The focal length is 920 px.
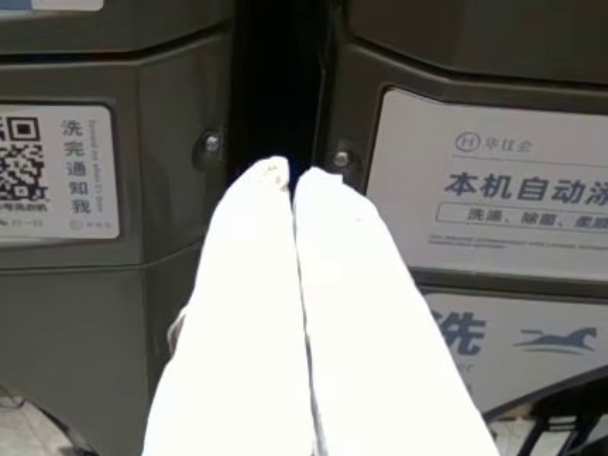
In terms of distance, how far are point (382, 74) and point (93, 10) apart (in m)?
0.132

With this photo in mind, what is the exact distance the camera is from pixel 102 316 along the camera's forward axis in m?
0.523

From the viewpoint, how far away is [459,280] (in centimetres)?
50.4

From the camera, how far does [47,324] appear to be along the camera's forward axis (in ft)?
1.713

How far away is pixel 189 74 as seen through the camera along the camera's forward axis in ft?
1.401

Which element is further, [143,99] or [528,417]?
[528,417]

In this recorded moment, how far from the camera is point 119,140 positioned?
0.434 meters

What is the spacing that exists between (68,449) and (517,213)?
1.141 ft

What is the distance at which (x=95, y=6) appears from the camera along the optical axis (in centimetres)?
37.9

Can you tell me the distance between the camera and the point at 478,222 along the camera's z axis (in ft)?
1.556

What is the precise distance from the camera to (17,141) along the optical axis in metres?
0.427

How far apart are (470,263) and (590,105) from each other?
0.108 metres

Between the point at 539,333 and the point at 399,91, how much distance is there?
184mm

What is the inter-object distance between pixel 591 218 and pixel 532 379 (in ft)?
0.429

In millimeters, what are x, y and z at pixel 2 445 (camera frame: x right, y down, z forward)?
(-206, 148, 614)

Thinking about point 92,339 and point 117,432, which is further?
point 117,432

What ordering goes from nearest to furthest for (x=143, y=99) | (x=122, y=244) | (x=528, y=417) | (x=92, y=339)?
(x=143, y=99)
(x=122, y=244)
(x=92, y=339)
(x=528, y=417)

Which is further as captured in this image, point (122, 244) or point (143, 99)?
point (122, 244)

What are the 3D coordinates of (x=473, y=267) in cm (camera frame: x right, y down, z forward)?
(8.7, 2.1, 49.8)

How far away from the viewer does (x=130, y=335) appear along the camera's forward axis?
53.9cm

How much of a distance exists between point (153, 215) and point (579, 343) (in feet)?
0.824

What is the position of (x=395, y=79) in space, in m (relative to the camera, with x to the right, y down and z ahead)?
(0.040, -0.066, 0.427)

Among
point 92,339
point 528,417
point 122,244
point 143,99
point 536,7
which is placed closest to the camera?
point 536,7
